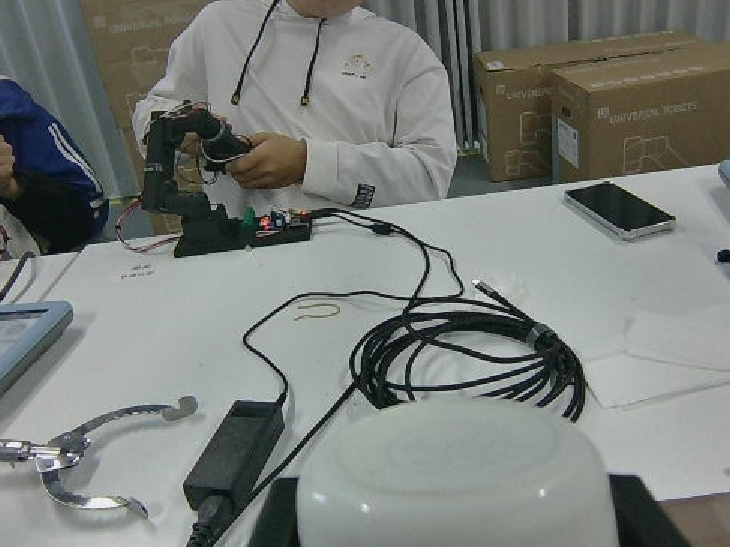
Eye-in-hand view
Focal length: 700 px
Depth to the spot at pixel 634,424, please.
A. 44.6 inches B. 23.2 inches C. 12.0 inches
B. 23.2 inches

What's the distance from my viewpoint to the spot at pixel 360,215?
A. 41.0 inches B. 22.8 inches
A. 41.0 inches

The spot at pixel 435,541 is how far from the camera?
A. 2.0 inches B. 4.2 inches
B. 4.2 inches

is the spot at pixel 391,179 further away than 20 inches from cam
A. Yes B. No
A. Yes

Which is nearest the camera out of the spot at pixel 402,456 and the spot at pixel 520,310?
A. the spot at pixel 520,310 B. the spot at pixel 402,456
B. the spot at pixel 402,456

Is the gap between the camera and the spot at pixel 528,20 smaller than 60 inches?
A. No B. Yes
A. No

